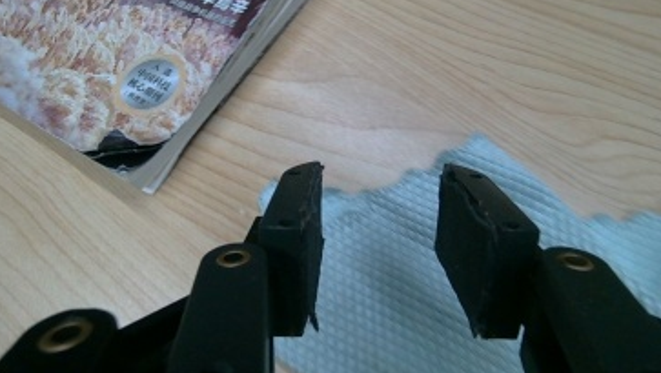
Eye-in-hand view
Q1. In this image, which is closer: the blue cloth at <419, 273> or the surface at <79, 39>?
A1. The blue cloth at <419, 273>.

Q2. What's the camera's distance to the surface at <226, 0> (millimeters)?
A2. 170 millimeters.

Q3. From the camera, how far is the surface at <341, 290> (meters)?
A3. 0.131 meters.

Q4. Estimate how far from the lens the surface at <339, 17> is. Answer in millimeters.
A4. 174 millimeters.

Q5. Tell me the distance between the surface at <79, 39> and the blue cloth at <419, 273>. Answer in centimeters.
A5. 17.4 centimeters.

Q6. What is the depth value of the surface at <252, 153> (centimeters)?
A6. 15.5 centimeters.

